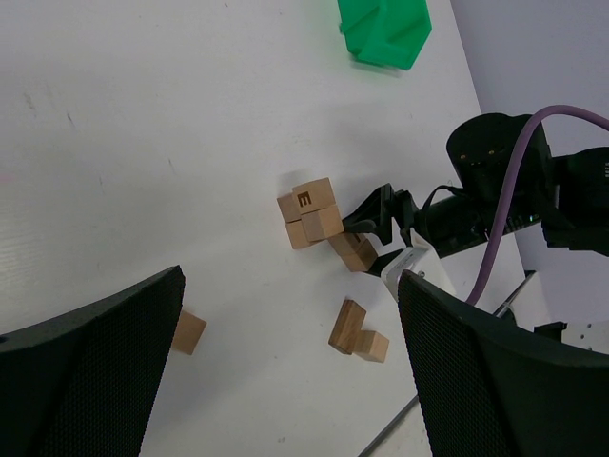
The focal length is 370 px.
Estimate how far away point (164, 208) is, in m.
0.339
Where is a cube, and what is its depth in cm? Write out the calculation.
Pixel: (322, 224)
Edge pixels: (305, 229), (341, 218)
Apparent size = √((341 - 305)² + (229 - 218)²) = 38 px
Real size ≈ 4.0 cm
Depth = focal length × real size / apparent size = 370 × 4.0 / 38 = 38.9 cm
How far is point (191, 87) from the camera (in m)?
0.374
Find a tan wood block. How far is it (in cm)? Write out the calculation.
Pixel: (371, 347)
Edge pixels: (356, 341), (386, 350)
Apparent size = √((386 - 356)² + (350 - 341)²) = 31 px
Real size ≈ 3.9 cm
Depth = focal length × real size / apparent size = 370 × 3.9 / 31 = 46.5 cm
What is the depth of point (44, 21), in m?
0.298
